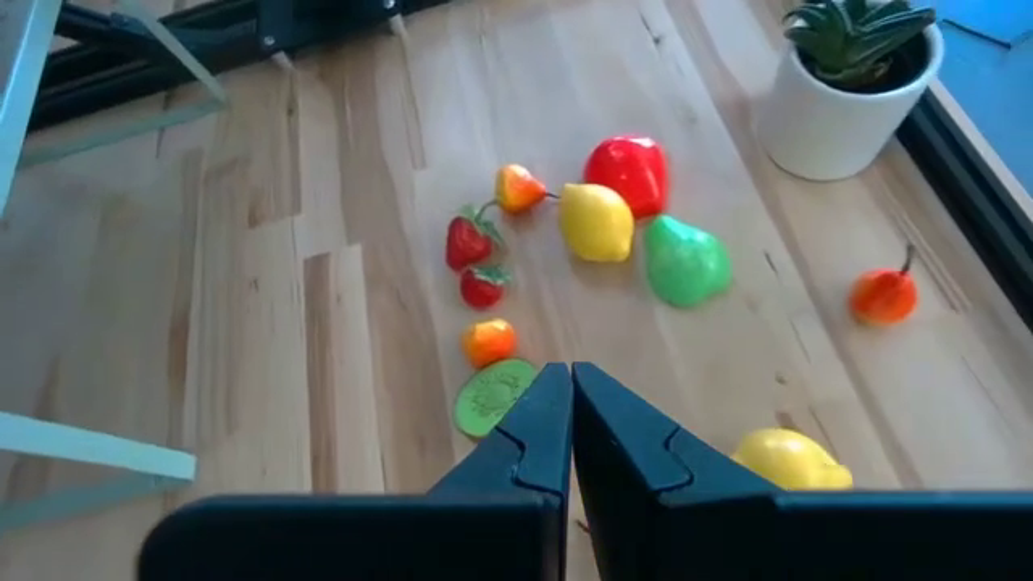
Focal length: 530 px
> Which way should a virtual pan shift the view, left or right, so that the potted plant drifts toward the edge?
left
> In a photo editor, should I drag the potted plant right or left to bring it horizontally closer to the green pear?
left
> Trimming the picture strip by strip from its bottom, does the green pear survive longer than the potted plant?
no
